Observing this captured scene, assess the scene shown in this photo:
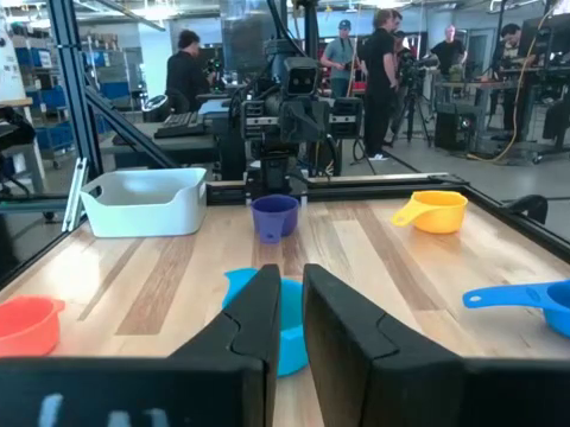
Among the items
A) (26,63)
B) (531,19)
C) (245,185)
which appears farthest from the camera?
(531,19)

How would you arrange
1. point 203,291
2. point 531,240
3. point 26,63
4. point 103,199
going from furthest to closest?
1. point 26,63
2. point 103,199
3. point 531,240
4. point 203,291

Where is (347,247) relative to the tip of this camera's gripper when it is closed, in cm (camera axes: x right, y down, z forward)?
(8.8, 3.0, 46.3)

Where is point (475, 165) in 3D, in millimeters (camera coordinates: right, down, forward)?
(2185, -553, 4607)

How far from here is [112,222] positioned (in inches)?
23.87

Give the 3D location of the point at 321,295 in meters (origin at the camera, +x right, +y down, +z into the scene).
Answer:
(0.008, 0.019, 0.087)

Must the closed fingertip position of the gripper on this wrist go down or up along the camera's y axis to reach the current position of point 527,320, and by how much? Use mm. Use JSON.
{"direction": "down", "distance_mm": 88}

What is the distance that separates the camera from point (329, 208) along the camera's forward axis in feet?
2.43

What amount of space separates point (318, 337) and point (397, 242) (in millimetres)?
520

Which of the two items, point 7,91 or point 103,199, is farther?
point 7,91

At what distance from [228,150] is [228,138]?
35mm

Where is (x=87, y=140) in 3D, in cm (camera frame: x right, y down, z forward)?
(-38.0, -14.0, 70.9)

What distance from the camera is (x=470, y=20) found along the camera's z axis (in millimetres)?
4375

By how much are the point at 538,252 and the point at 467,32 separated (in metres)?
4.68

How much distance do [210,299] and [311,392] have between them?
0.18 metres

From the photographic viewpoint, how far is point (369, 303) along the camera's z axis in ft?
0.27

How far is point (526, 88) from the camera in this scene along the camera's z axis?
4501mm

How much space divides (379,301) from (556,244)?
292 mm

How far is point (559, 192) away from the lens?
12.090ft

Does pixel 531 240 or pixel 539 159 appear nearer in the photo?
pixel 531 240

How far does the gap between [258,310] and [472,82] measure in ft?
17.09

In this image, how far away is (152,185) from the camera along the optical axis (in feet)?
2.34

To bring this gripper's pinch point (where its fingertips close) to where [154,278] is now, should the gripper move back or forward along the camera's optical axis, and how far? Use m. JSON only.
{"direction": "forward", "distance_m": 0.381}

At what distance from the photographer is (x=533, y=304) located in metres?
0.38

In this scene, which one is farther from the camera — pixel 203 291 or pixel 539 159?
pixel 539 159

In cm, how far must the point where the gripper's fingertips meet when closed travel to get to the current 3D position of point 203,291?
37.3

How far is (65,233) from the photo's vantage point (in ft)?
2.10
